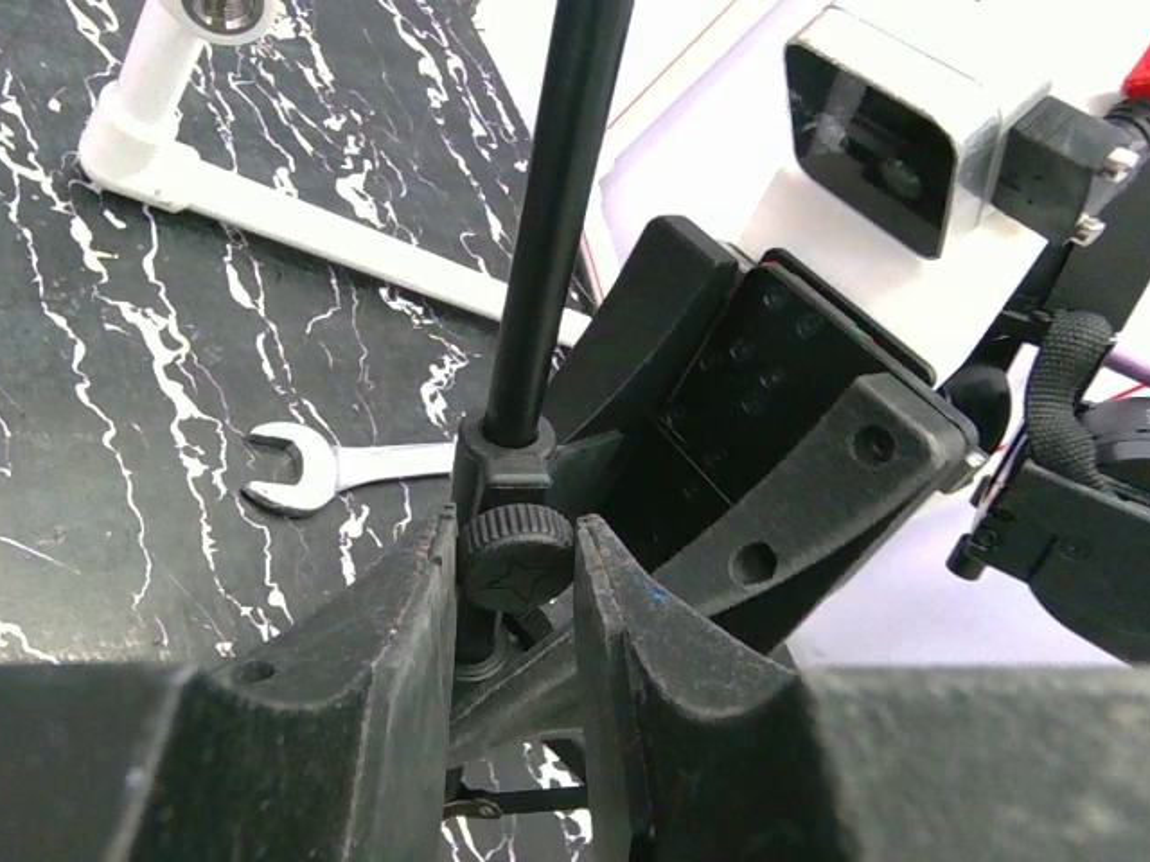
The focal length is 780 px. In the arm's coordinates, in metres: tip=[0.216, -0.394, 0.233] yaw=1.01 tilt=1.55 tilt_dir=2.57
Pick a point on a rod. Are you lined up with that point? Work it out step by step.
Rod: pixel (588, 40)
Going straight down, the gripper lands at: (516, 530)
Offset right in the image ≈ -0.045 m, after correcting for the viewing angle (in raw pixels, the point is right of the landing spot)
Offset up in the image ≈ 0.025 m
Image right, in the arm's axes = (cos(yaw), sin(yaw)) = (cos(1.01), sin(1.01)) = (0.532, 0.847)
Image up, in the arm's axes = (-sin(yaw), cos(yaw)) = (-0.847, 0.532)
Move = offset right × image right + offset up × image up = -0.045 × (0.532, 0.847) + 0.025 × (-0.847, 0.532) = (-0.045, -0.025) m
Target = tip + move = (0.216, -0.394) + (-0.045, -0.025) = (0.171, -0.419) m
Length of the move = √((-0.045)² + (-0.025)²) = 0.051 m
Lined up (within 0.02 m)? 0.051 ≥ 0.02, so no
